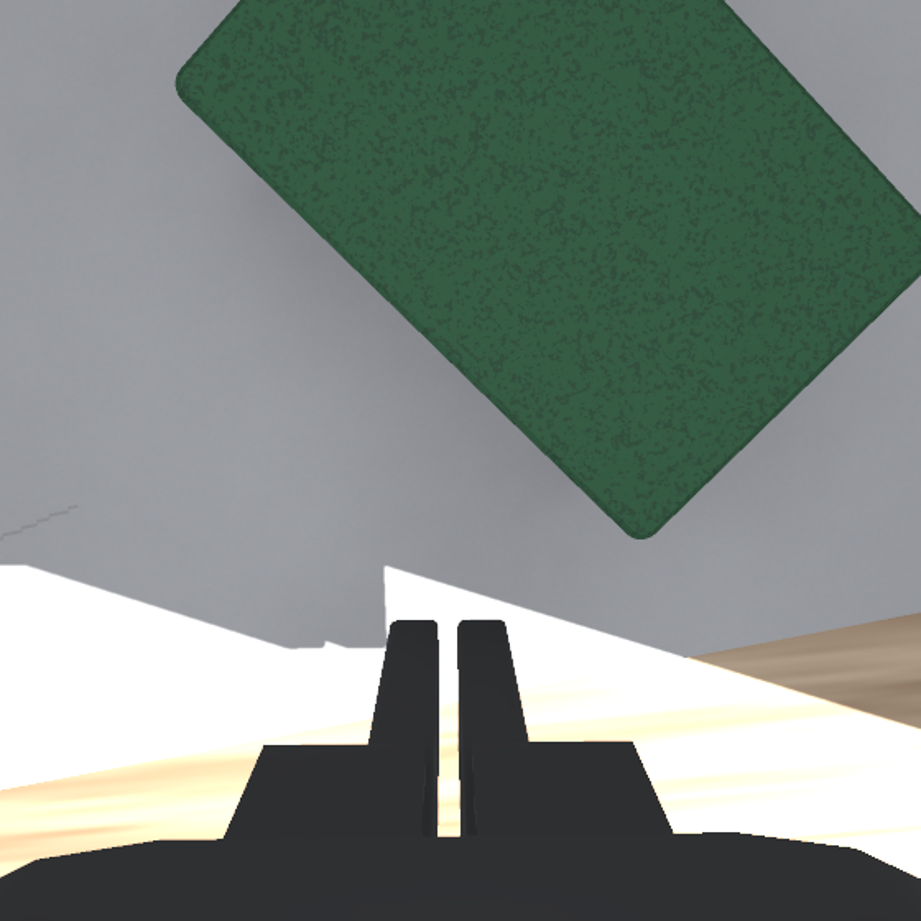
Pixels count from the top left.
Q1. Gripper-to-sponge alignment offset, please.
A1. 1.7cm to the right, 7.4cm up

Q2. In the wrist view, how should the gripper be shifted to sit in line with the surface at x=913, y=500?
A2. 8.8cm to the right, 2.6cm up

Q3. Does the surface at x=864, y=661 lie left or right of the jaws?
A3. right

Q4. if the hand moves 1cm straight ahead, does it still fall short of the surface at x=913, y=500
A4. yes

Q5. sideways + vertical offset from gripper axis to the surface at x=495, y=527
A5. 0.9cm to the right, 2.1cm up

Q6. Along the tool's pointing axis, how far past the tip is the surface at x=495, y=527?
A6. ~2.1cm

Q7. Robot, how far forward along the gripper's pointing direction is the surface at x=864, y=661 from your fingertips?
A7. ~2.0cm

